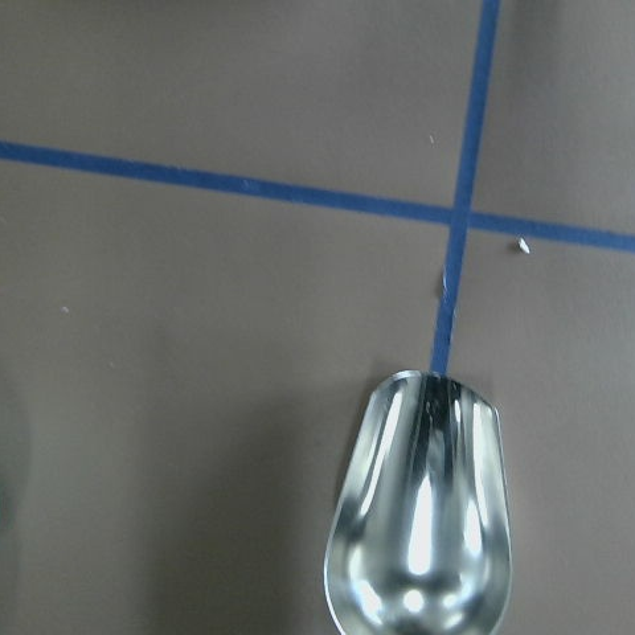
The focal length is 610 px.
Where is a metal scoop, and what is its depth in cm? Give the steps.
Position in the image: (420, 554)
Opposite edges: (339, 502), (506, 502)
Size in the image = 506 − 339 = 167 px
Physical size ≈ 9.2 cm
Depth = focal length × physical size / size in the image = 610 × 9.2 / 167 = 33.6 cm
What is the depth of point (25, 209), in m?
0.346
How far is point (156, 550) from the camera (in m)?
0.351
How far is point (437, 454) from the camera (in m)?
0.335
